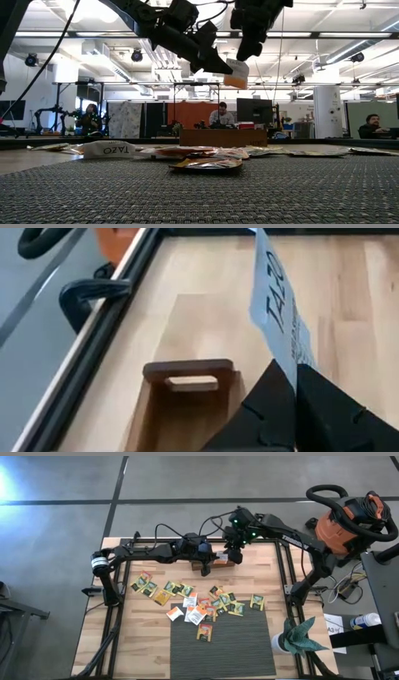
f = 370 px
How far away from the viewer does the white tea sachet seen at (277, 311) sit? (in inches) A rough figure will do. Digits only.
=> 4
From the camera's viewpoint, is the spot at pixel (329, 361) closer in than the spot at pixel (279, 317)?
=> No
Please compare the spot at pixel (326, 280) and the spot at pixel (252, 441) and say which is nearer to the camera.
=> spot at pixel (252, 441)
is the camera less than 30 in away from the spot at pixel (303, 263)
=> Yes
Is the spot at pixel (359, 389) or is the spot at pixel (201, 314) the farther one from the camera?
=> spot at pixel (201, 314)
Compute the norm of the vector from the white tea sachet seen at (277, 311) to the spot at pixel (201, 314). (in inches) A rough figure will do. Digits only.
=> 12
